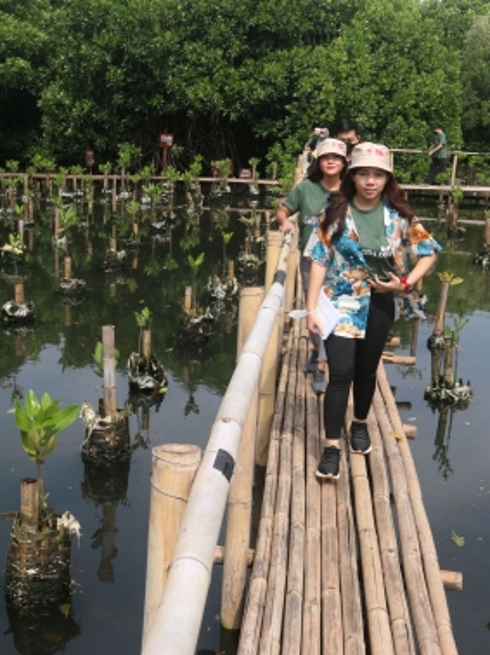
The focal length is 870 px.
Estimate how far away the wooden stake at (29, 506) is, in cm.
610.4
